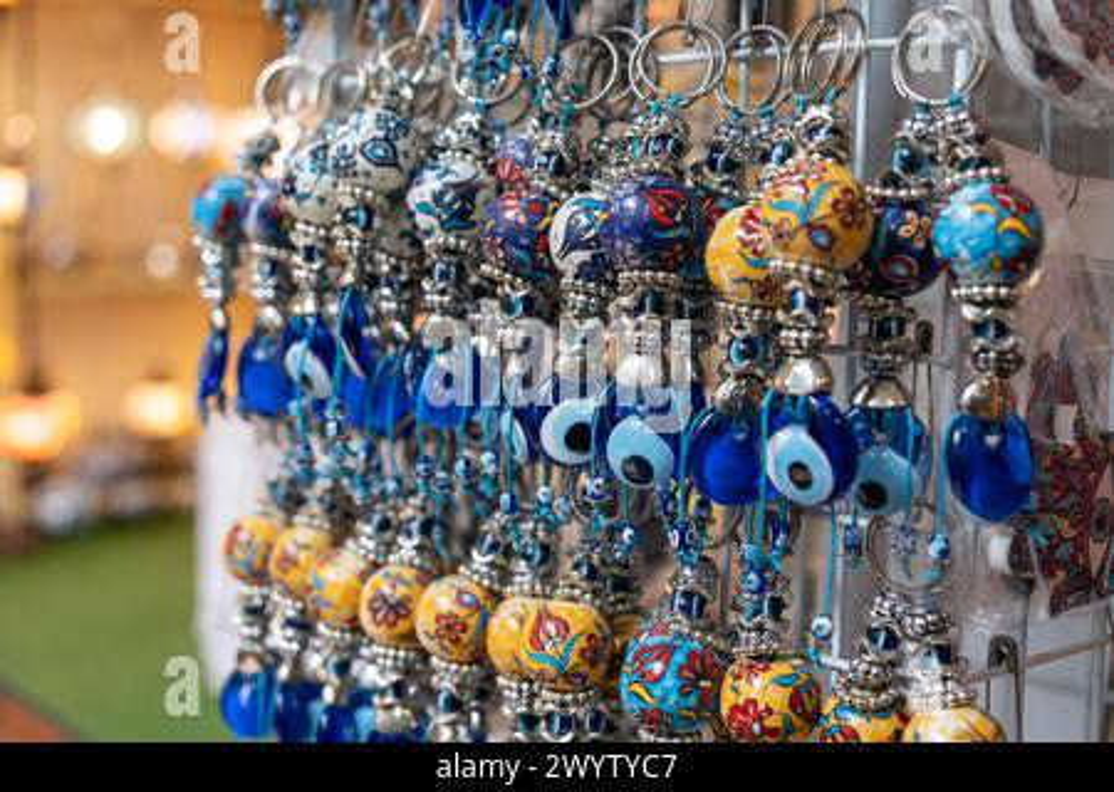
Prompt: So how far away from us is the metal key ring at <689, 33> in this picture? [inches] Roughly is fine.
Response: 25

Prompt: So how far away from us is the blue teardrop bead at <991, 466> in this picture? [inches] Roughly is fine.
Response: 22

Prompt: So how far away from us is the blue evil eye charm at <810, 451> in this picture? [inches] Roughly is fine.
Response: 22

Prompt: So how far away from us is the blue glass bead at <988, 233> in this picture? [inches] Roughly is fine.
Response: 21

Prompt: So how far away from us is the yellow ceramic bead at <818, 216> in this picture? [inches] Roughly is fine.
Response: 22

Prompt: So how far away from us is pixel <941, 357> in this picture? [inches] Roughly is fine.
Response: 24

